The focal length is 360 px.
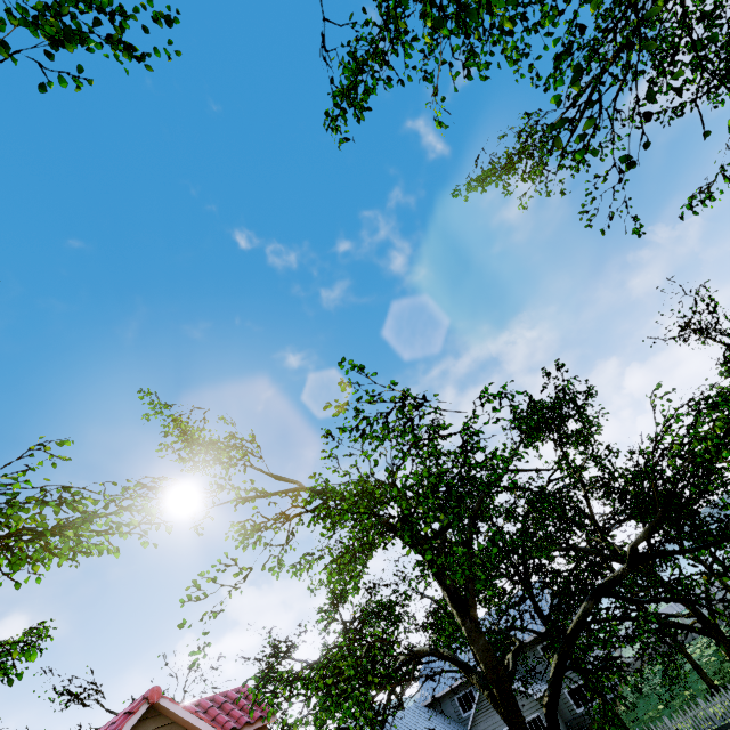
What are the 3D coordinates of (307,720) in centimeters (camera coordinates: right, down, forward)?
(-101, 623, 640)

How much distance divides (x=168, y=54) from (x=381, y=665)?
62.7 ft

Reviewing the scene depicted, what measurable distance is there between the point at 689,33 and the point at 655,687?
4201 cm

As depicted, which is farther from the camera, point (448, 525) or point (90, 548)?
point (90, 548)

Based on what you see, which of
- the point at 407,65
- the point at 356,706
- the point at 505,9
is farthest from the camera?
the point at 505,9

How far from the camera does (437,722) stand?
3117cm

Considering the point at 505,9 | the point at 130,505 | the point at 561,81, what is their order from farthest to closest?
the point at 505,9 > the point at 130,505 > the point at 561,81

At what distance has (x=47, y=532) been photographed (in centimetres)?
777

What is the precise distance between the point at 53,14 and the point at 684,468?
16.3 meters

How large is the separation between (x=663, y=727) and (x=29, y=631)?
34117 millimetres

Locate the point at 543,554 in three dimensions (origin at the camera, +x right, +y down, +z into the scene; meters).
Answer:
(5.54, 5.90, 11.34)

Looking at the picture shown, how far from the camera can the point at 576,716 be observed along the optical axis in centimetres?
2777

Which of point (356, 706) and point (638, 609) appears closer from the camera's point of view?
point (356, 706)

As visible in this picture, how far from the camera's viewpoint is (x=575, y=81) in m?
3.00

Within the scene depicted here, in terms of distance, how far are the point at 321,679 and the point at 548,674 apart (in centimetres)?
3366

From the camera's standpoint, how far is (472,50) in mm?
4492

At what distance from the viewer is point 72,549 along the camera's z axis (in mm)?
8203

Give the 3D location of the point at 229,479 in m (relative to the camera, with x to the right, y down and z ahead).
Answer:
(-3.43, 2.91, 9.27)

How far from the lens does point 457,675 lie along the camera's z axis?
3303 cm

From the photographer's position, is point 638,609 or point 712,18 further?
point 712,18

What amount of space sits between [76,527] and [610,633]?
12805 mm

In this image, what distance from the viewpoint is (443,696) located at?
33125 mm

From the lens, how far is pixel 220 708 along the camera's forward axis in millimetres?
11258
